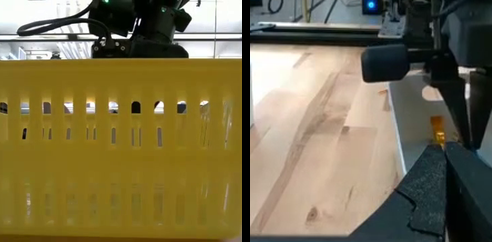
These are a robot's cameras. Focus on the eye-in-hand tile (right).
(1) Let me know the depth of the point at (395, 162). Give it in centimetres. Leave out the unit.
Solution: 39
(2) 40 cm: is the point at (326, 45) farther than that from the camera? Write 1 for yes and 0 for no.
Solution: 1
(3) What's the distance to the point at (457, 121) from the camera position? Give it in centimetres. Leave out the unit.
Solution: 31
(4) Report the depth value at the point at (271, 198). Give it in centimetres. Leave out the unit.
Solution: 35
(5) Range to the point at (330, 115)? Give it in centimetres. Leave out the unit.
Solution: 49
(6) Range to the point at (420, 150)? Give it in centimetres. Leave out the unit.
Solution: 40
